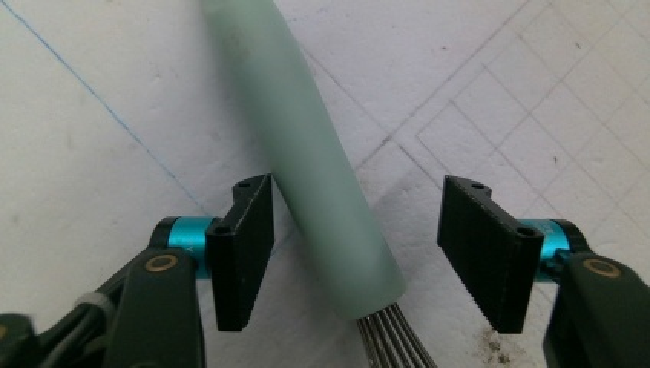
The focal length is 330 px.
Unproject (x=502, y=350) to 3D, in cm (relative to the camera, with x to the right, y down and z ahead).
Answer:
(6.2, 5.9, 11.6)

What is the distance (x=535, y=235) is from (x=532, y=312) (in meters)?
0.074

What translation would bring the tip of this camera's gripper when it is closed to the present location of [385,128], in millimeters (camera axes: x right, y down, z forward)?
(12, -28, 7)

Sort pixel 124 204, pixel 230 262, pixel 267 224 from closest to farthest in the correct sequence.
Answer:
1. pixel 230 262
2. pixel 267 224
3. pixel 124 204

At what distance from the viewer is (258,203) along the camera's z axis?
82 millimetres

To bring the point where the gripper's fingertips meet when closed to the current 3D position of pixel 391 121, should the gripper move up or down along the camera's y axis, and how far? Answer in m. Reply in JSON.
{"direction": "up", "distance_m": 0.030}

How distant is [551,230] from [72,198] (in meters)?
0.140

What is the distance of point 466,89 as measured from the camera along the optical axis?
0.125m

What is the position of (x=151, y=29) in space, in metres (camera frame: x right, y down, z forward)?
(-0.062, -0.055, 0.117)

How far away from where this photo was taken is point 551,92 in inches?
5.04

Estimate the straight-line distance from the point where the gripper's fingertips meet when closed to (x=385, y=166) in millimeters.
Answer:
19

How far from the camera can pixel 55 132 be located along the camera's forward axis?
11.1 centimetres

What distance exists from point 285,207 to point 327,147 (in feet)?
0.097

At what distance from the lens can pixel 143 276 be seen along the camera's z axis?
0.197 ft

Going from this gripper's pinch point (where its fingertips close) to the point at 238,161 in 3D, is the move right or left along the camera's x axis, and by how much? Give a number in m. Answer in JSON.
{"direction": "left", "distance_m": 0.040}

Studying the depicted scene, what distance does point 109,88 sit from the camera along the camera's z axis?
0.375ft

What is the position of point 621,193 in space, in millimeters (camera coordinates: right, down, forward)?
(113, 4, 126)

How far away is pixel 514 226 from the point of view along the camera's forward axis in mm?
67

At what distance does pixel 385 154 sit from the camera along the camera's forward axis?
0.120 m

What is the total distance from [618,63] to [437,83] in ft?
0.249

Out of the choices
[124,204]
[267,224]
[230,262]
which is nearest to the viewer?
[230,262]

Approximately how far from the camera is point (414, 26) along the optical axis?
126 mm

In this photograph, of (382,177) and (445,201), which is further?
(382,177)

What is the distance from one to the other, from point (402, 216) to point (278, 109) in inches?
2.25

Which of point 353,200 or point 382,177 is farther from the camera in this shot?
point 382,177

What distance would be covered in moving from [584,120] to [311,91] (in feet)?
0.355

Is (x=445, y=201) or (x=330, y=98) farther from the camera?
(x=330, y=98)
